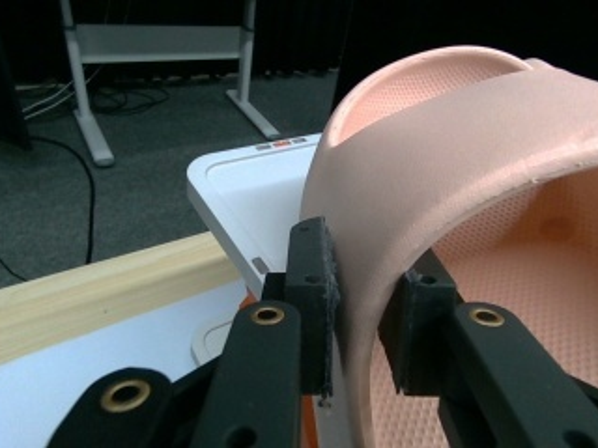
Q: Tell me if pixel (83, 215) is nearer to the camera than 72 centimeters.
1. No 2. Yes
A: 1
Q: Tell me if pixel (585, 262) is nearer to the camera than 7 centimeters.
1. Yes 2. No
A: 2
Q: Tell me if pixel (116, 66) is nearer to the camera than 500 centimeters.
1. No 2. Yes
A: 2
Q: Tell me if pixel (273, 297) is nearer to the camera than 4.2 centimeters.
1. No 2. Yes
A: 1
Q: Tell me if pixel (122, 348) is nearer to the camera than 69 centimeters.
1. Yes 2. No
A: 1
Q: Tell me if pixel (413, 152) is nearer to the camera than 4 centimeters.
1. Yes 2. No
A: 2
